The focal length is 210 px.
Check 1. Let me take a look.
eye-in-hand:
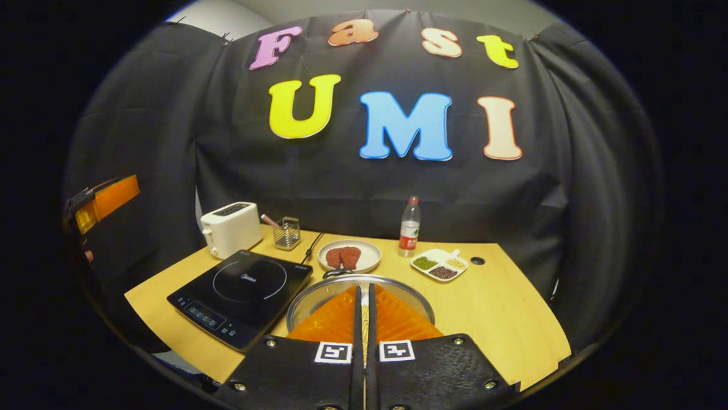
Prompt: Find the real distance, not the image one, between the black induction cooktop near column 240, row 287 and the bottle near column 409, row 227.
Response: Around 53.3 centimeters.

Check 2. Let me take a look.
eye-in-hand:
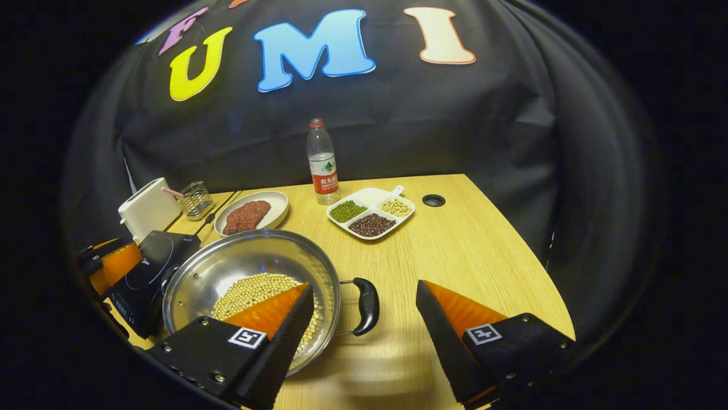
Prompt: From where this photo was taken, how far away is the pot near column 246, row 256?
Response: Around 29.8 centimeters.

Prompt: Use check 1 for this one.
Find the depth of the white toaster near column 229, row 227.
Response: Around 54.4 centimeters.

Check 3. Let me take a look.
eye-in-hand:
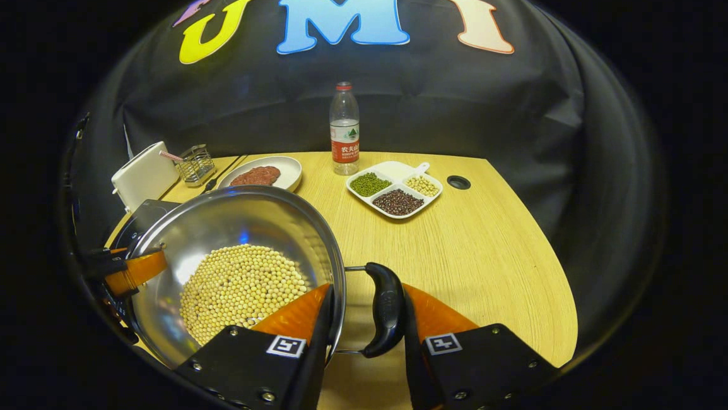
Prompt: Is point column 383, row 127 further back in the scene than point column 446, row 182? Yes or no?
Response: Yes.

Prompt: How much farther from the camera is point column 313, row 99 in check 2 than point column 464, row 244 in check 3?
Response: 20.0 centimeters.

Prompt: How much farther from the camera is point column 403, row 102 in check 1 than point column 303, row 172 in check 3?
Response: 21.3 centimeters.

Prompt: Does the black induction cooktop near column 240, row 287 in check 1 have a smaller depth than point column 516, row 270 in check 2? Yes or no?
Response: No.

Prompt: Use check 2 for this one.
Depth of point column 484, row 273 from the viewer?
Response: Around 26.3 centimeters.

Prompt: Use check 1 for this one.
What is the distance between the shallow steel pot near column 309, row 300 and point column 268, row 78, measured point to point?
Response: Around 103.5 centimeters.

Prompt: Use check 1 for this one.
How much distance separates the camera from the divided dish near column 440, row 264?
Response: Around 58.6 centimeters.

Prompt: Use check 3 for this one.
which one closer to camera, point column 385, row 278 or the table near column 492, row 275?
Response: Point column 385, row 278.

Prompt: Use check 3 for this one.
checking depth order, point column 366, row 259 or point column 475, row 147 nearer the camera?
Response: Point column 366, row 259.

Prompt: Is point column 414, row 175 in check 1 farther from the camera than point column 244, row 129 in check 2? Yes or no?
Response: Yes.

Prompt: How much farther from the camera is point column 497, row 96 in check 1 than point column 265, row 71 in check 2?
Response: 16.4 centimeters.

